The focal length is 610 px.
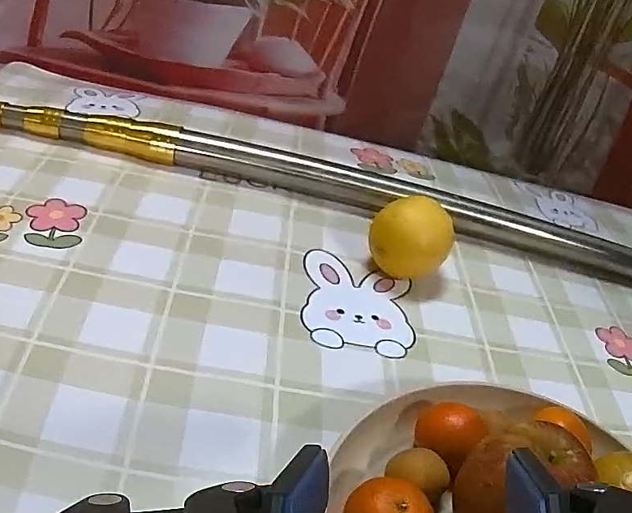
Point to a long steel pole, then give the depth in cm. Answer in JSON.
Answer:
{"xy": [587, 247], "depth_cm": 47.9}

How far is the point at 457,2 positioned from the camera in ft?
2.314

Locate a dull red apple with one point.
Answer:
(497, 498)

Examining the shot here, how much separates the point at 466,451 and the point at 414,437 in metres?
0.026

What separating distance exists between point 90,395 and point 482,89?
669 mm

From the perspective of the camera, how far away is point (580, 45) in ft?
2.410

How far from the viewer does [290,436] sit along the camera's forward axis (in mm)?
282

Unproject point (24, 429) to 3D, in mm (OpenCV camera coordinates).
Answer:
(-136, 74, 247)

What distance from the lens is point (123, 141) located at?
454mm

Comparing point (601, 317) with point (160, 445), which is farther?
point (601, 317)

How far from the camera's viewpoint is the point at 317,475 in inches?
5.03

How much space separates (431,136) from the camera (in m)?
0.816

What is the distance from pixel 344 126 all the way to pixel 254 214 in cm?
40.4

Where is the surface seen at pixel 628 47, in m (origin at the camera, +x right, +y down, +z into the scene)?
(0.422, -0.306, 0.734)

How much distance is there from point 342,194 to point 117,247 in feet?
0.594

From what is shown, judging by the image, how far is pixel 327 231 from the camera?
1.444ft

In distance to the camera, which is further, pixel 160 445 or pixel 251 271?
pixel 251 271

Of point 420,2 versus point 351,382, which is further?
point 420,2

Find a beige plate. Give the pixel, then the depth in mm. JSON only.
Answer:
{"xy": [357, 445], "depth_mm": 257}

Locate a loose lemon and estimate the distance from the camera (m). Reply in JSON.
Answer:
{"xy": [411, 237], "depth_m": 0.385}

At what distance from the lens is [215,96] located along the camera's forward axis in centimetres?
75.9
